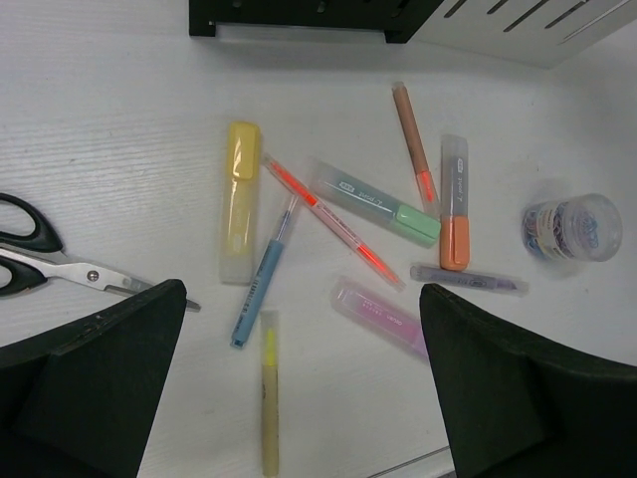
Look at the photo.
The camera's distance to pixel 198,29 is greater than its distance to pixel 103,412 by 190 millimetres.
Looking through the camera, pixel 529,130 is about 381 millimetres away.
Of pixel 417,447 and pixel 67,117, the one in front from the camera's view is pixel 67,117.
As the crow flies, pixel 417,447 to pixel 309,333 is 131 millimetres.
